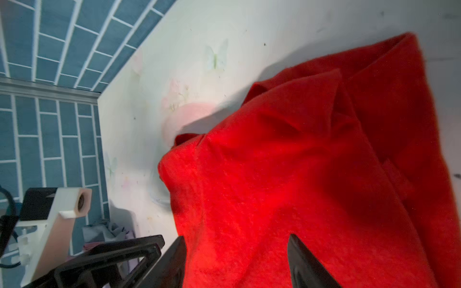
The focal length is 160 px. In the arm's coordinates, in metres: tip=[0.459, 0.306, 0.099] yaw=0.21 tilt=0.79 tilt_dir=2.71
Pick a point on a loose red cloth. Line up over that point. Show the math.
Loose red cloth: at (300, 174)
Going straight down, the gripper lands at: (273, 211)
Offset right in the picture ≈ 0.021 m
Offset up in the picture ≈ 0.031 m
Picture right, in the arm's axes = (cos(yaw), sin(yaw)) = (cos(0.21), sin(0.21)) = (0.978, 0.208)
Picture up, in the arm's axes = (-sin(yaw), cos(yaw)) = (-0.208, 0.978)
Move = offset right * picture right + offset up * picture up = 0.021 * (0.978, 0.208) + 0.031 * (-0.208, 0.978) = (0.014, 0.035) m
Target = tip + move = (0.459, 0.306) + (0.014, 0.035) = (0.473, 0.341) m
Length of the move = sqrt(0.014^2 + 0.035^2) = 0.038 m
Lined up to begin with (within 0.02 m)? 0.038 >= 0.02, so no
